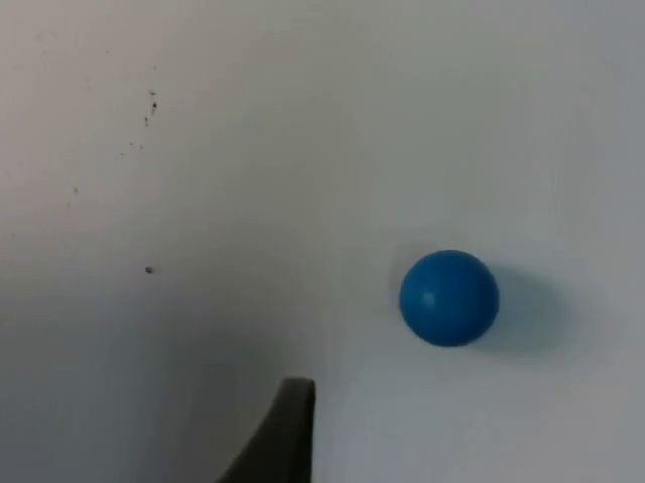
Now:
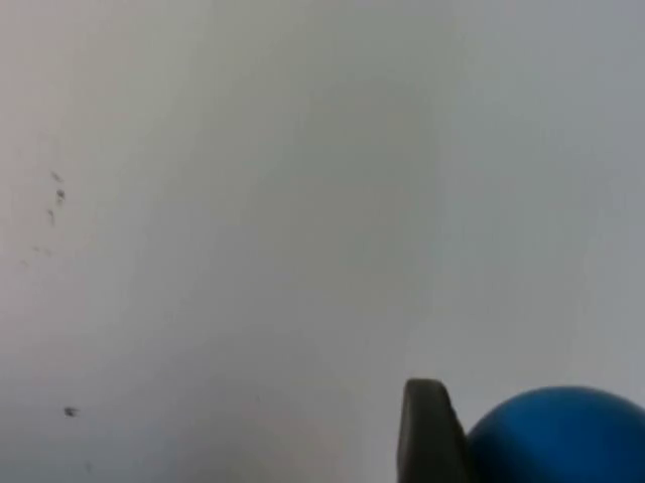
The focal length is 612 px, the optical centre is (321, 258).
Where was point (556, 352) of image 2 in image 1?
[525, 247]
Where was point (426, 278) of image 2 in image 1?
[426, 183]
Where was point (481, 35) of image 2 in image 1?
out of view
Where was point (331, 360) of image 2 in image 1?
[346, 246]
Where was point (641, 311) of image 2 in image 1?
[593, 217]
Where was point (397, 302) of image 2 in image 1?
[402, 202]
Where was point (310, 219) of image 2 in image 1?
[335, 131]
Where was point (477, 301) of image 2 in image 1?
[465, 204]
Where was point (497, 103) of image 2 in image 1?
[490, 44]
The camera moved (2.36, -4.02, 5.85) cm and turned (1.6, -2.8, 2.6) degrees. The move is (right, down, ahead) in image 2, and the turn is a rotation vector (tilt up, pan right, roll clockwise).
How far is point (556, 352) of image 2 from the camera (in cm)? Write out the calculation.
In image 1: (525, 247)
Lens distortion: small
With the camera's turn undone = (525, 247) rotated by (-1.6, 2.8, -2.6) degrees = (558, 254)
Shift in y = 254 - 352 = -98 px
Pixels from centre = 254 - 258 = -4 px
Depth = (focal length * move down - pixels from centre * move ahead) / shift = (612 * (-4.02) - (-4) * 5.85) / (-98) = (-2460.24 - (-23.4)) / (-98) = -2436.84 / (-98) = 24.9 cm
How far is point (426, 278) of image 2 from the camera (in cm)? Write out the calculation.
In image 1: (426, 183)
Lens distortion: small
With the camera's turn undone = (426, 183) rotated by (-1.6, 2.8, -2.6) degrees = (454, 194)
Shift in y = 194 - 278 = -84 px
Pixels from centre = 194 - 258 = -64 px
Depth = (focal length * move down - pixels from centre * move ahead) / shift = (612 * (-4.02) - (-64) * 5.85) / (-84) = (-2460.24 - (-374.4)) / (-84) = -2085.84 / (-84) = 24.8 cm
